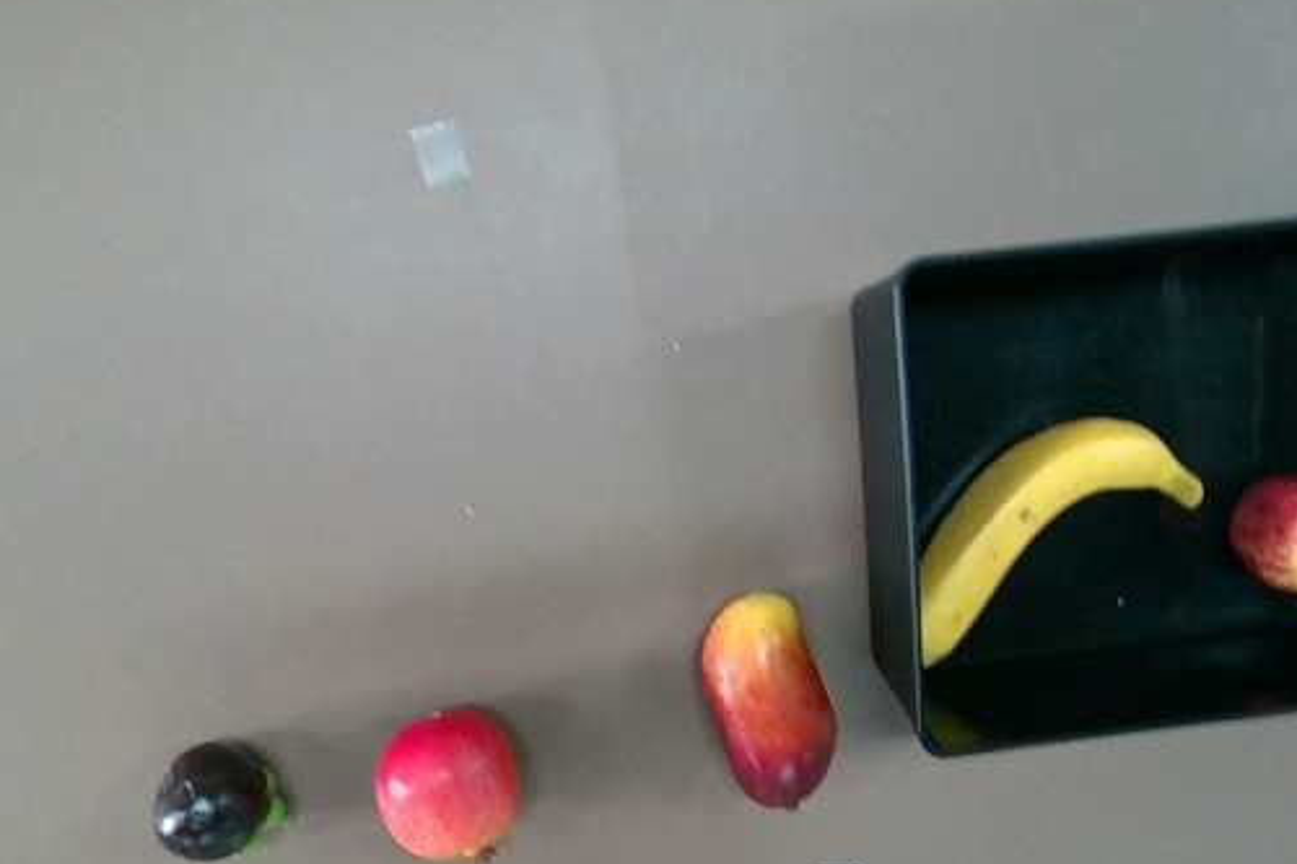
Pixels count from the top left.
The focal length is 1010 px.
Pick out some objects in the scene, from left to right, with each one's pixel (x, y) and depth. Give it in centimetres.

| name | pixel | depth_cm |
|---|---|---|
| white tape piece | [442, 159] | 52.4 |
| red apple | [763, 688] | 52.7 |
| yellow banana | [987, 530] | 53.2 |

